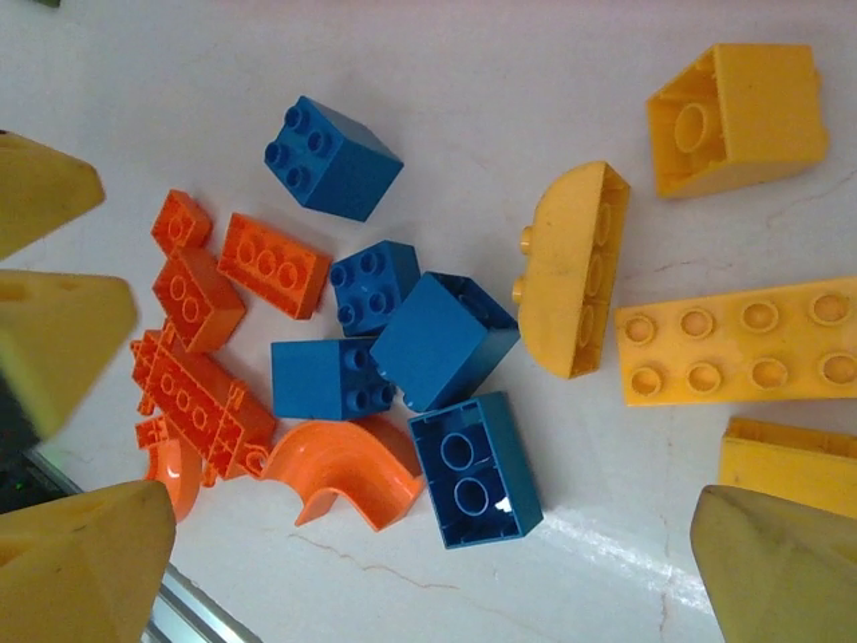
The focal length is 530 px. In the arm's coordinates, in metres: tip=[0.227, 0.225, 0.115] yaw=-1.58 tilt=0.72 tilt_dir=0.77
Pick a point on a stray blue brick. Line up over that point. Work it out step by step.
Stray blue brick: at (335, 166)
Where the gripper would land: (589, 425)
Error right in the image ~ -0.085 m
Error up in the image ~ 0.094 m
Image right, in the arm's axes = (cos(yaw), sin(yaw)) = (cos(-1.58), sin(-1.58)) = (-0.009, -1.000)
Image up, in the arm's axes = (-sin(yaw), cos(yaw)) = (1.000, -0.009)
Move = error right * image right + error up * image up = -0.085 * (-0.009, -1.000) + 0.094 * (1.000, -0.009) = (0.095, 0.084) m
Goal = tip + move = (0.227, 0.225) + (0.095, 0.084) = (0.322, 0.309) m
Length of the move = sqrt(0.095**2 + 0.084**2) = 0.127 m
Lined up to begin with (within 0.02 m)? 0.127 >= 0.02, so no
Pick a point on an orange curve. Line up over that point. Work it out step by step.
Orange curve: at (362, 461)
Where the gripper would land: (589, 425)
Error right in the image ~ -0.092 m
Error up in the image ~ -0.023 m
Image right, in the arm's axes = (cos(yaw), sin(yaw)) = (cos(-1.58), sin(-1.58)) = (-0.009, -1.000)
Image up, in the arm's axes = (-sin(yaw), cos(yaw)) = (1.000, -0.009)
Move = error right * image right + error up * image up = -0.092 * (-0.009, -1.000) + (-0.023) * (1.000, -0.009) = (-0.022, 0.092) m
Goal = tip + move = (0.227, 0.225) + (-0.022, 0.092) = (0.205, 0.317) m
Length of the move = sqrt((-0.022)**2 + 0.092**2) = 0.095 m
Lined up to begin with (within 0.02 m)? 0.095 >= 0.02, so no
